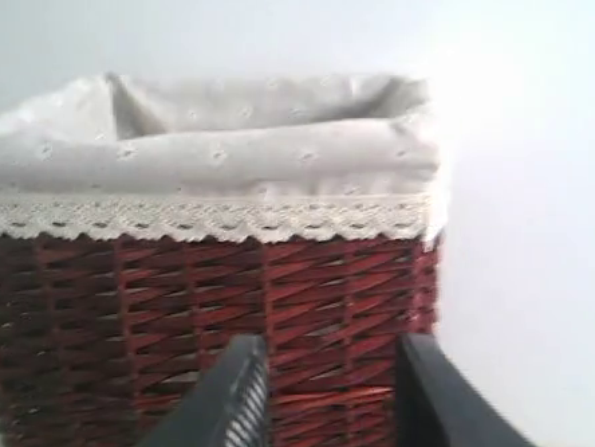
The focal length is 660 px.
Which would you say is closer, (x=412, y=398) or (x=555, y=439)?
(x=412, y=398)

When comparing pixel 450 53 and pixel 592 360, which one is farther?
pixel 592 360

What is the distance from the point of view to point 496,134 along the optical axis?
53.0 cm

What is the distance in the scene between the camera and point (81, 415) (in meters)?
0.424

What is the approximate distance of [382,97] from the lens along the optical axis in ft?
1.584

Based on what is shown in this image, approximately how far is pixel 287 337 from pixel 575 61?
307mm

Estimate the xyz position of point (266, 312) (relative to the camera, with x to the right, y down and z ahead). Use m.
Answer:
(-0.018, 0.050, 0.379)

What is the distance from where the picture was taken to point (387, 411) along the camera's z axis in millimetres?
402

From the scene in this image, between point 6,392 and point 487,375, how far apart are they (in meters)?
0.417

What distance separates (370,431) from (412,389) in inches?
12.75

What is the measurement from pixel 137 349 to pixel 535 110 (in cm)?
34.6

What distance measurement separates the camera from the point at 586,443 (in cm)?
63.0

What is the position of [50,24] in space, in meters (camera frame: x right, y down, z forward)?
(-0.208, -0.167, 0.566)

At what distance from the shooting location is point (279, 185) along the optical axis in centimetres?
34.3

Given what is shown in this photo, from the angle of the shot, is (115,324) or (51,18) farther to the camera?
(51,18)

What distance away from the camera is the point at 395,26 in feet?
1.662

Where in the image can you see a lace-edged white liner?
(184, 160)

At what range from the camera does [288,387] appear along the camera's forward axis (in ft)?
1.301
